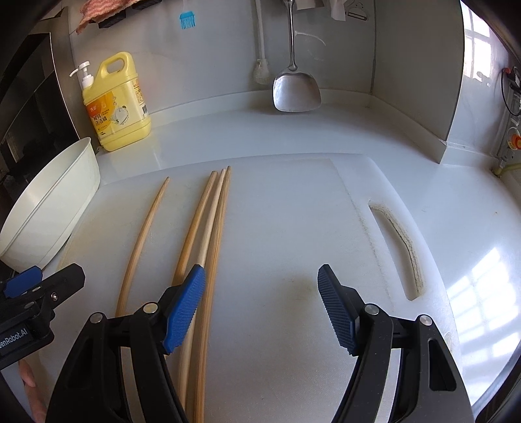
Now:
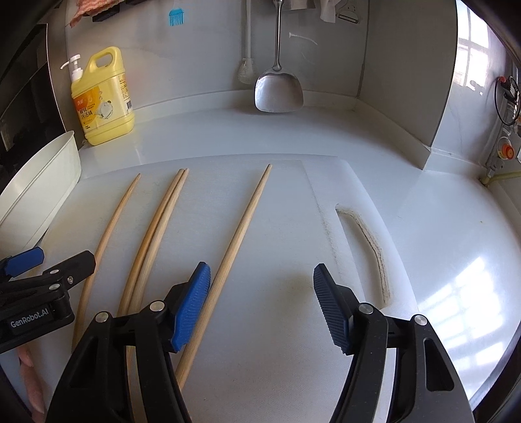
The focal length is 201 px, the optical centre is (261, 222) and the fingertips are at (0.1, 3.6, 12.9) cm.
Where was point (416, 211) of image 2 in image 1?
[438, 205]
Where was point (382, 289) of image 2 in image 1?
[414, 279]
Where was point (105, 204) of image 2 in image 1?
[134, 209]
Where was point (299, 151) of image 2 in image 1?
[324, 149]
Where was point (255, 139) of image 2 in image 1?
[280, 139]
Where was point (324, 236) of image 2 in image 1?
[361, 231]
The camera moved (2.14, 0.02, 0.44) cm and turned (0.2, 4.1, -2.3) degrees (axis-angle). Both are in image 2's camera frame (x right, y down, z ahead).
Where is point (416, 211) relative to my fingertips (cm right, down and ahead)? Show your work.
Same point in image 1: (438, 205)
Lens distortion: too large to triangulate
Depth: about 18.5 cm
Right of the camera: about 18.3 cm
Down from the camera: about -1.2 cm
From the fingertips = (right, down, depth) - fingertips = (18.3, -1.2, 18.5) - (0.1, 3.6, 12.9) = (18.2, -4.8, 5.6) cm
Would closing now pinch that exact spot? no
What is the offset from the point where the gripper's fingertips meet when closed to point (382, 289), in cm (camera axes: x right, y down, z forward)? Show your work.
Same point in image 1: (414, 279)
Lens distortion: too large to triangulate
Depth: about 11.9 cm
Right of the camera: about 8.6 cm
Down from the camera: about 4.8 cm
From the fingertips = (right, down, depth) - fingertips = (8.6, 4.8, 11.9) - (0.1, 3.6, 12.9) = (8.5, 1.2, -1.0) cm
Would closing now pinch that exact spot? no
